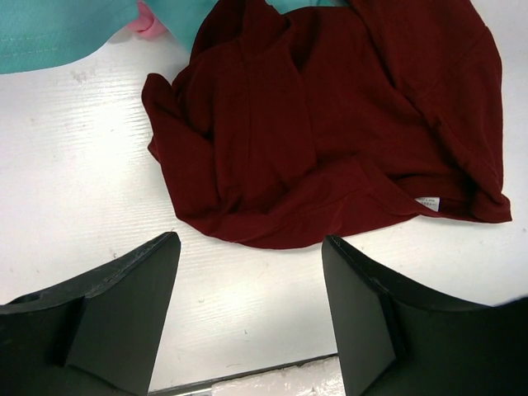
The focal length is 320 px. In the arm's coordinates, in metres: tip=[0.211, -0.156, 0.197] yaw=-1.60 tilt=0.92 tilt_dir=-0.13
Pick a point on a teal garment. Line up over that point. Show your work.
Teal garment: pixel (44, 33)
Spot straight below the gripper: (235, 226)
Error right in the image: about -0.094 m
Error up in the image: about 0.094 m
Image right, in the arm's axes = (cos(yaw), sin(yaw)) = (cos(-1.60), sin(-1.60)) = (-0.029, -1.000)
Image up, in the arm's axes = (-sin(yaw), cos(yaw)) = (1.000, -0.029)
Move = error right * image right + error up * image up = -0.094 * (-0.029, -1.000) + 0.094 * (1.000, -0.029) = (0.097, 0.091) m
Target = tip + move = (0.211, -0.156) + (0.097, 0.091) = (0.308, -0.065) m
Distance to move = sqrt(0.097^2 + 0.091^2) = 0.133 m
Lined up before moving (within 0.02 m)? 0.133 >= 0.02, so no
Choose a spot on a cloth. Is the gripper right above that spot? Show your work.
Cloth: pixel (307, 124)
Spot straight below the gripper: (235, 226)
Error right in the image: about 0.061 m
Error up in the image: about 0.089 m
Image right, in the arm's axes = (cos(yaw), sin(yaw)) = (cos(-1.60), sin(-1.60)) = (-0.029, -1.000)
Image up, in the arm's axes = (-sin(yaw), cos(yaw)) = (1.000, -0.029)
Move = error right * image right + error up * image up = 0.061 * (-0.029, -1.000) + 0.089 * (1.000, -0.029) = (0.087, -0.064) m
Target = tip + move = (0.211, -0.156) + (0.087, -0.064) = (0.298, -0.220) m
Distance to move = sqrt(0.087^2 + (-0.064)^2) = 0.108 m
Lined up (within 0.02 m)? 0.108 >= 0.02, so no
